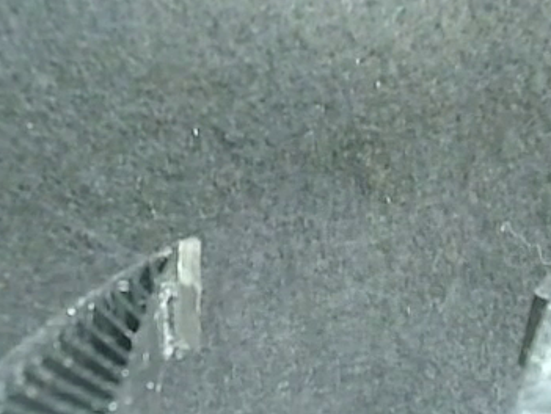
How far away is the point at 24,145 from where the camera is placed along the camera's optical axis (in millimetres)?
120

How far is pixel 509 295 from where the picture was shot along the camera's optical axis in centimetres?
14.5

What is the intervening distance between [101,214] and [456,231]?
0.223 feet

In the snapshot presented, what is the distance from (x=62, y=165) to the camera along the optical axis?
122 mm

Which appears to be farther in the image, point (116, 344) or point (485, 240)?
point (485, 240)

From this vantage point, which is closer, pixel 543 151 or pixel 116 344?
pixel 116 344

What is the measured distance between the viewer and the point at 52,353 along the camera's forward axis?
9.7 centimetres

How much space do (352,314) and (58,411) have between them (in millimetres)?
63

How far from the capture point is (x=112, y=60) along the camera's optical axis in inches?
4.80

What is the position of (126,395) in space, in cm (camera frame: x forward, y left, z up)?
(9.8, 2.0, -2.6)

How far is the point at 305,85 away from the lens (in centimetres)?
13.0

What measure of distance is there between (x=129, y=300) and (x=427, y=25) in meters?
0.075

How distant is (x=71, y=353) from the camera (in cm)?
9.8

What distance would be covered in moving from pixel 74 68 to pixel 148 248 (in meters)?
0.034

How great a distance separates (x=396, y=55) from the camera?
0.134m

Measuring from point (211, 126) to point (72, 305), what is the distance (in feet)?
0.128

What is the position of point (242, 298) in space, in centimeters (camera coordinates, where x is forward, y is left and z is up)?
(13.2, 0.6, -1.7)

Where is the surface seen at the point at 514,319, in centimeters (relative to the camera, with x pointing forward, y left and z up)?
(14.6, -4.8, -2.2)

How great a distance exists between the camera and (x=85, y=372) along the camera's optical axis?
9.7 centimetres

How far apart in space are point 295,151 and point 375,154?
0.016 m
